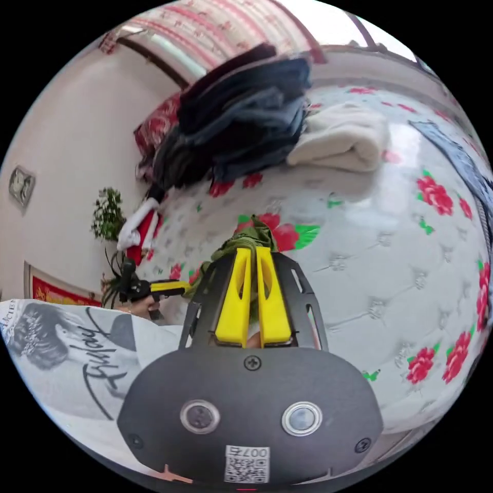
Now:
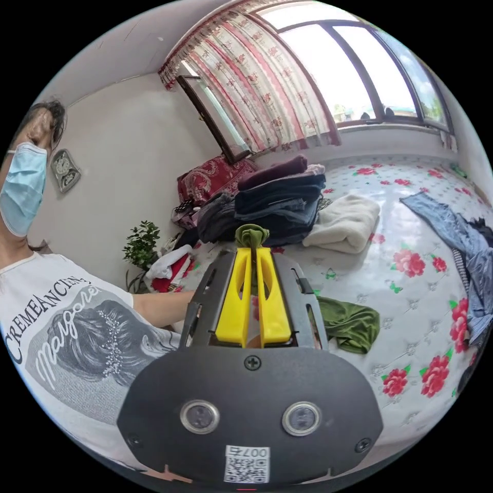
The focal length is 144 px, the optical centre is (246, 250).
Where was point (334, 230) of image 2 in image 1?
[333, 136]
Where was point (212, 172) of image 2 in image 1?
[170, 111]
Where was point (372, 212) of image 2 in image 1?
[382, 122]
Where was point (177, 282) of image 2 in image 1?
[149, 245]
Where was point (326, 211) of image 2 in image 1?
[317, 117]
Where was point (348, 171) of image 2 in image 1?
[339, 90]
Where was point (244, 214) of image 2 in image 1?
[195, 132]
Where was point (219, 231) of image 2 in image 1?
[178, 171]
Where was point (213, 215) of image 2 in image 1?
[166, 153]
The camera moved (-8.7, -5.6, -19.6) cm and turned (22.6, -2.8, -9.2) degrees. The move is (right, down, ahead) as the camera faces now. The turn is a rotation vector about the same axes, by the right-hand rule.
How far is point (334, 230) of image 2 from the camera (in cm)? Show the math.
Match in image 1: (333, 136)
Lens distortion: too large to triangulate
Depth by eye ≈ 55.5 cm
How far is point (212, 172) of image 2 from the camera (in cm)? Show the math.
Match in image 1: (170, 111)
Lens distortion: too large to triangulate
Depth by eye ≈ 162.6 cm
